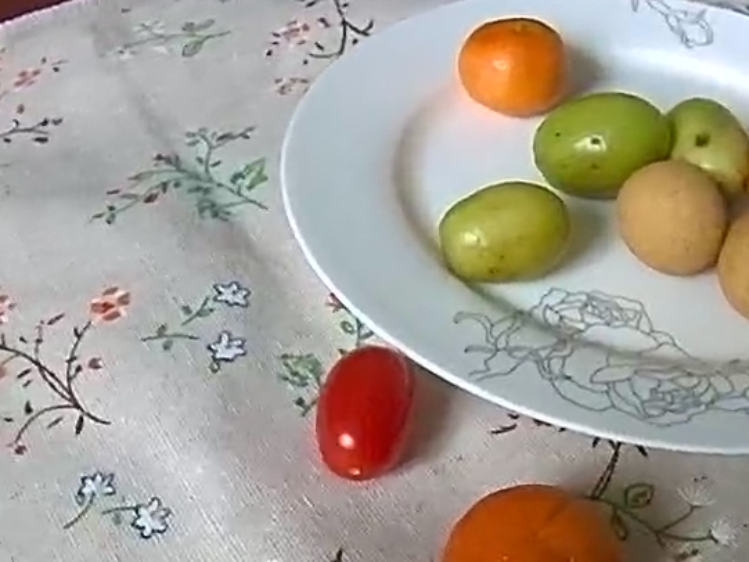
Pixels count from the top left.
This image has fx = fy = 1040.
In a left-right mirrored copy of this photo, which side shows the white plate @ x=626, y=352, right or left? left
Which half of the photo, right or left, would you crop off to keep the part of the white plate @ x=626, y=352? left
